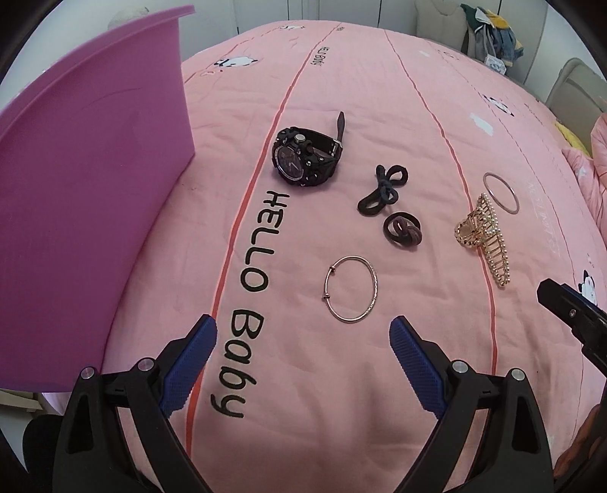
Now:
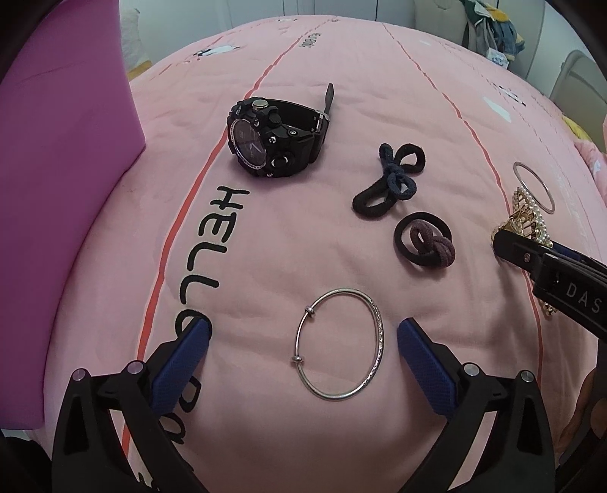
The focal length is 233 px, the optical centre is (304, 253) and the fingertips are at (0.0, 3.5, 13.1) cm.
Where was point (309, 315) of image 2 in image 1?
[332, 270]
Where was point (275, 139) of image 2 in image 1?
[310, 163]
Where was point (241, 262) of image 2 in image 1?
[288, 240]
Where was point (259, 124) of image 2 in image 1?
[300, 152]
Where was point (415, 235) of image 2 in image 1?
[396, 225]
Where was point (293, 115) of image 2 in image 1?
[317, 142]
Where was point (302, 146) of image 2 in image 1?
[326, 168]
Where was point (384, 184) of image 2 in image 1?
[378, 193]
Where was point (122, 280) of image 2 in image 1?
[196, 253]
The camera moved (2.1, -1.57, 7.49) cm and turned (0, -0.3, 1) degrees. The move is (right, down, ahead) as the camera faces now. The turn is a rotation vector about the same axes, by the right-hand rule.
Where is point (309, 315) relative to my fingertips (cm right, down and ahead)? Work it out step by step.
Same point in image 1: (332, 270)
Lens distortion: small
Without the rotation = (332, 270) rotated by (0, 0.3, -1) degrees = (334, 270)
Disparity in y = 270 − 315 = -45 px
Pixels from centre = 270 − 253 = 17 px
Depth = (focal length × move down − pixels from centre × move ahead) ÷ disparity = (233 × (-1.57) − 17 × 7.49) ÷ (-45) = (-365.81 − 127.33) ÷ (-45) = -493.14 ÷ (-45) = 11.0 cm
Right of the camera = (x − centre x) × depth ÷ focal length = (309 − 304) × 11.0 ÷ 233 = 0.2 cm
Down from the camera = (y − centre y) × depth ÷ focal length = (315 − 253) × 11.0 ÷ 233 = 2.9 cm
From the fingertips = (right, down, depth) − fingertips = (0.2, 2.9, 11.0) − (0.0, 3.5, 13.1) = (0.2, -0.6, -2.1) cm
Between the fingers? maybe
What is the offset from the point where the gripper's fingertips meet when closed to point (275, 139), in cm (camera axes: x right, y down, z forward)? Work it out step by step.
Same point in image 1: (310, 163)
Lens distortion: small
Without the rotation = (310, 163) rotated by (0, 0.3, -1) degrees = (310, 163)
Disparity in x = 310 − 275 = 35 px
Pixels from centre = 310 − 304 = 6 px
Depth = (focal length × move right − pixels from centre × move ahead) ÷ disparity = (233 × 2.1 − 6 × 7.49) ÷ 35 = (489.3 − 44.94) ÷ 35 = 444.36 ÷ 35 = 12.7 cm
Right of the camera ≈ -1.7 cm
Down from the camera ≈ -6.8 cm
From the fingertips = (right, down, depth) − fingertips = (-1.7, -6.8, 12.7) − (0.0, 3.5, 13.1) = (-1.7, -10.3, -0.4) cm
Between the fingers? no
